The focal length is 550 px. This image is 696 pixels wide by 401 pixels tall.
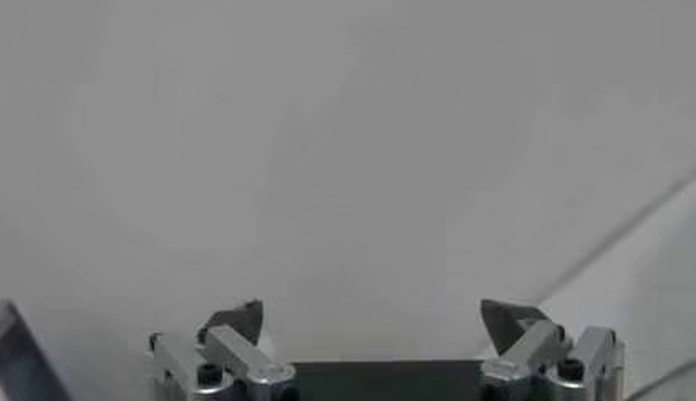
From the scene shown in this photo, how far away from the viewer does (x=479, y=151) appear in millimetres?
628

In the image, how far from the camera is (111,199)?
708 mm

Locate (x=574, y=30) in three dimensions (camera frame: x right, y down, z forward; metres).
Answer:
(0.245, -0.184, 0.583)

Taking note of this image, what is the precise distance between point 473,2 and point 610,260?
0.322 meters

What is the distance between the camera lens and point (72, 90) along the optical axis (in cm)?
67.9

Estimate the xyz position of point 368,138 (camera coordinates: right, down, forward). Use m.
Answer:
(0.024, -0.073, 0.643)

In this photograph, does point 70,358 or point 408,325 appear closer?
point 408,325

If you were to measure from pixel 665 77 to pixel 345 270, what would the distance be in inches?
16.65

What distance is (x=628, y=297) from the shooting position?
0.527 m

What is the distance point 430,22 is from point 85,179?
479 millimetres

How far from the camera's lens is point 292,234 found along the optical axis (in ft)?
2.243

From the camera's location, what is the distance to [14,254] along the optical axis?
29.45 inches

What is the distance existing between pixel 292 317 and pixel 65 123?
0.384 meters

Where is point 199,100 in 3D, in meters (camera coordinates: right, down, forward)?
(-0.182, -0.122, 0.660)

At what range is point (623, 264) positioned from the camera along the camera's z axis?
1.890 ft

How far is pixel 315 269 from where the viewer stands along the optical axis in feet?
2.264

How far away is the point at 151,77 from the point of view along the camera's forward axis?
66.1 centimetres

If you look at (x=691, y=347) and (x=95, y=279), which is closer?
(x=691, y=347)

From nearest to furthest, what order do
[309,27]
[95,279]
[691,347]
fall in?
[691,347]
[309,27]
[95,279]

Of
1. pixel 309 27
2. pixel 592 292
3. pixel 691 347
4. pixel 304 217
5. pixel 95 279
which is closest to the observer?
pixel 691 347

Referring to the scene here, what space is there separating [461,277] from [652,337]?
237mm

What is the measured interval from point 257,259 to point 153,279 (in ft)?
0.492

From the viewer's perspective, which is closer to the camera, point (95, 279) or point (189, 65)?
point (189, 65)
